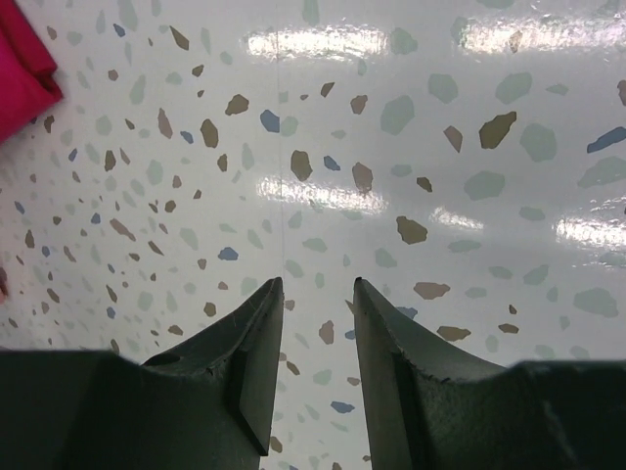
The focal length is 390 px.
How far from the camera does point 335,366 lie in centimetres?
28.3

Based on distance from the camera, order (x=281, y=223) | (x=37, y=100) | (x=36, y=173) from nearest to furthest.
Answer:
1. (x=281, y=223)
2. (x=37, y=100)
3. (x=36, y=173)

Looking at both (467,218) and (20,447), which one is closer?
(20,447)

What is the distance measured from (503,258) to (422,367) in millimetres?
162

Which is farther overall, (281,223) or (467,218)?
(281,223)

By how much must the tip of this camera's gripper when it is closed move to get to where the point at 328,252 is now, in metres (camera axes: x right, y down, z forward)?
(0.006, -0.011, 0.102)

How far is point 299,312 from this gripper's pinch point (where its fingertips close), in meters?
0.14

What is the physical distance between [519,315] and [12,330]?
1.999 ft

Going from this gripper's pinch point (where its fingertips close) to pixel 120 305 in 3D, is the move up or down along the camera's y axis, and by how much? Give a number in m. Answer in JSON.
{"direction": "down", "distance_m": 0.046}

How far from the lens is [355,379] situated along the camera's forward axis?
0.28 metres

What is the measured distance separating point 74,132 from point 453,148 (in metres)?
0.30

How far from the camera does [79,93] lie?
299 millimetres

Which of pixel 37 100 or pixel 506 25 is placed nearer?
pixel 506 25

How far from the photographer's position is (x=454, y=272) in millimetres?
220

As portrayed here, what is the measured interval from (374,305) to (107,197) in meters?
0.30

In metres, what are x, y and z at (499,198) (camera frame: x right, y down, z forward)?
(0.091, -0.022, 0.196)

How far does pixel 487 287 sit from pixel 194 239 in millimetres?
213

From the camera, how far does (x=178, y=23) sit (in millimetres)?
239

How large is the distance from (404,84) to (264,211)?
4.73 inches

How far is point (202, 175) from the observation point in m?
0.27

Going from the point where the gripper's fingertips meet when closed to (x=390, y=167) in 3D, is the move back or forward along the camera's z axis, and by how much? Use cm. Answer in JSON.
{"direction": "forward", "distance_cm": 6.5}

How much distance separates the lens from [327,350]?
281 mm

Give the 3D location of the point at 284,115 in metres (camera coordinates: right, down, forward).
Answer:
(-0.022, -0.076, 0.231)

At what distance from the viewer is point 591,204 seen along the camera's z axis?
0.18 metres

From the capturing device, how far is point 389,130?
0.21 meters

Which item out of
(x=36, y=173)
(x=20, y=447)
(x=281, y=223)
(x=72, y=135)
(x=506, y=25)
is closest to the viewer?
(x=20, y=447)

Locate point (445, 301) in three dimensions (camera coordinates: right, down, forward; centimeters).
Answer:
(7.4, 3.6, 22.8)
